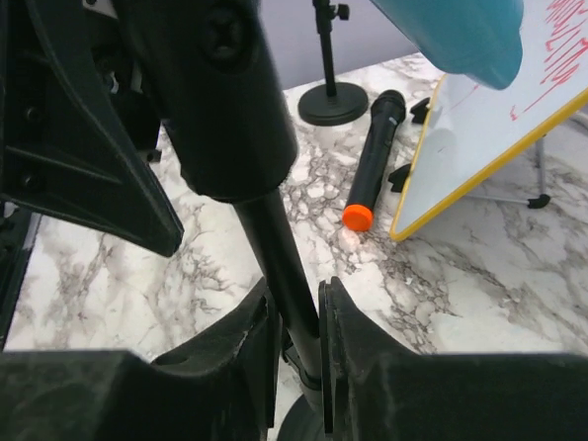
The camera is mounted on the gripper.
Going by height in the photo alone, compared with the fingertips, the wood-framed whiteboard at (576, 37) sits higher.
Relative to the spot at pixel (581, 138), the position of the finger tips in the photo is lower.
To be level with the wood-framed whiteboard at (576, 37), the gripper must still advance 20cm.
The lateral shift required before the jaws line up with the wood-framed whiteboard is 19cm to the right.
